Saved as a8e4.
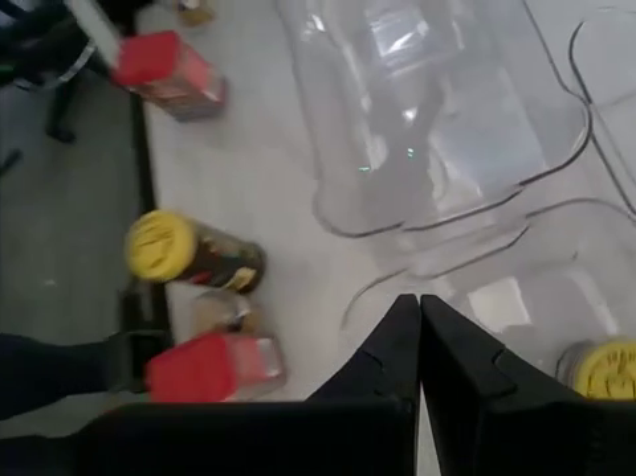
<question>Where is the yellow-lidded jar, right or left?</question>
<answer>left</answer>
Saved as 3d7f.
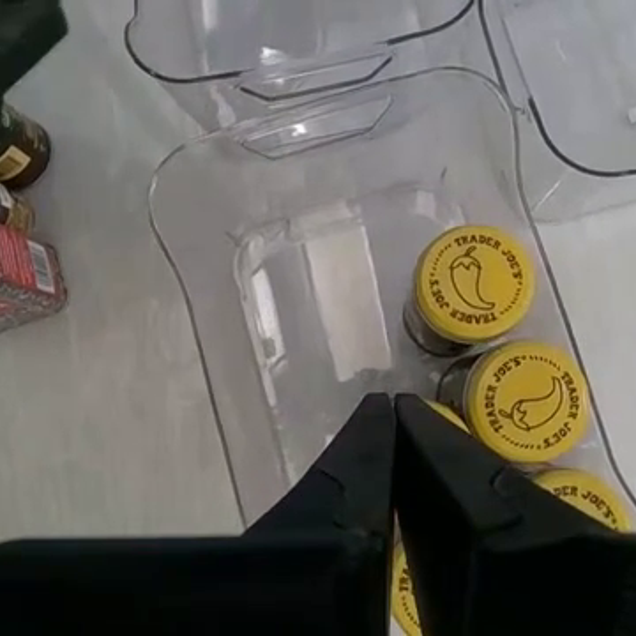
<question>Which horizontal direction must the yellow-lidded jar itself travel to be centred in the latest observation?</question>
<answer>left</answer>
